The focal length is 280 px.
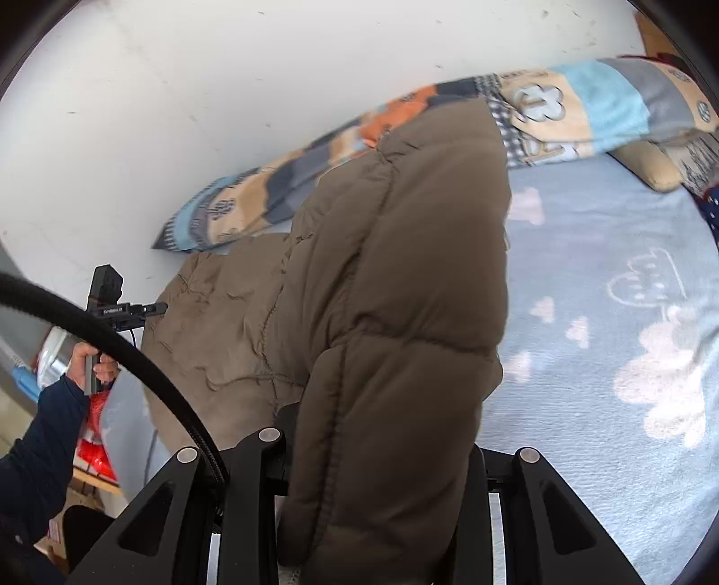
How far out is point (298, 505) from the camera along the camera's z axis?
0.192 feet

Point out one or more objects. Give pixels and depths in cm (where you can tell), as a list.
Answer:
- white wall (224, 90): 80.5 cm
- jacket (395, 270)
- beige pillow (646, 166)
- patchwork quilt (397, 115): 44.8 cm

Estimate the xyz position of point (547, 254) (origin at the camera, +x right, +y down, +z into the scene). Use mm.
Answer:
(231, -67, 267)

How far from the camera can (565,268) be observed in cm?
24.1

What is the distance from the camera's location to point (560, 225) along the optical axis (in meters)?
0.279

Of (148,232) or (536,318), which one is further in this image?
(148,232)

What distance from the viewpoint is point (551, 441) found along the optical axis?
15.8 cm

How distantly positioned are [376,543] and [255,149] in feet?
4.454

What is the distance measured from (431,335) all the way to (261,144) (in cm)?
129.2

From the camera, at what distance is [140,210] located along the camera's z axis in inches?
32.38

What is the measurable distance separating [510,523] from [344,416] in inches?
2.27

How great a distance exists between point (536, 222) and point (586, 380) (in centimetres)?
23.3

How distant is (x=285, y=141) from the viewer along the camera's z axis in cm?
99.2

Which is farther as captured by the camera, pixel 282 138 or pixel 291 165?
pixel 282 138

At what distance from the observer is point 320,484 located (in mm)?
60

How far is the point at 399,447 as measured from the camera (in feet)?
0.188

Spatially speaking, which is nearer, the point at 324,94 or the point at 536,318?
the point at 536,318

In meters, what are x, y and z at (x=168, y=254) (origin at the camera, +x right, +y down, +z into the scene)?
(-0.775, -0.230, 0.948)
